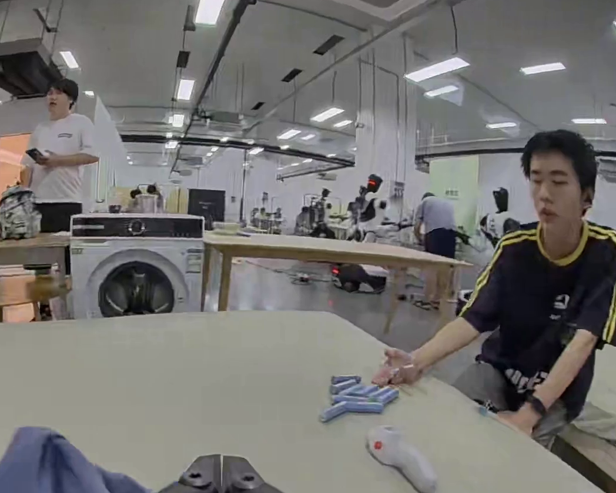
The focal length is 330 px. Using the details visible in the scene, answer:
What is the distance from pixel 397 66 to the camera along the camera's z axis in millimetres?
6668

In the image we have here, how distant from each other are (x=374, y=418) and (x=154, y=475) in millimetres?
373

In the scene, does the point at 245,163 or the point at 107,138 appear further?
the point at 245,163

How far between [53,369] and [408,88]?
782.8 cm

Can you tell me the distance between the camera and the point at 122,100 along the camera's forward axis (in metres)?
7.079

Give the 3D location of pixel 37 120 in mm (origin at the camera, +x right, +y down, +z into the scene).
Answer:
(-4714, -2666, 4584)

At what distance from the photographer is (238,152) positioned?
7.954 meters

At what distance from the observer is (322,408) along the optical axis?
1.749 feet

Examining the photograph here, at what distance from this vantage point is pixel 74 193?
1.791m

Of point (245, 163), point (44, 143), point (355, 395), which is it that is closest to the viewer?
point (355, 395)

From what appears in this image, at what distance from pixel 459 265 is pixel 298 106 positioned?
7508 millimetres

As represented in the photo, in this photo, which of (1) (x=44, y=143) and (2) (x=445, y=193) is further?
(2) (x=445, y=193)

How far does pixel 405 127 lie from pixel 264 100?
3.898 meters

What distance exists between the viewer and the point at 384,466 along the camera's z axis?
394mm

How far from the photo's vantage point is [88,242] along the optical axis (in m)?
1.191

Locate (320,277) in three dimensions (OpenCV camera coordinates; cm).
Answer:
(20.2, 47.4, 529.5)

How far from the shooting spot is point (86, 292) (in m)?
1.210

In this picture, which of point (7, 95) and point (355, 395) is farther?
point (7, 95)

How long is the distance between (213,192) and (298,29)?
4.348 m

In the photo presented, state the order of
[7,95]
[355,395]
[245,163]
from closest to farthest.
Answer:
[355,395]
[7,95]
[245,163]

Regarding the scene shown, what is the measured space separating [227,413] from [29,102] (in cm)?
702.7

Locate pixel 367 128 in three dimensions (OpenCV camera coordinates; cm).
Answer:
(132.7, -247.2, 689.1)

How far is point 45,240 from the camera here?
1183 millimetres
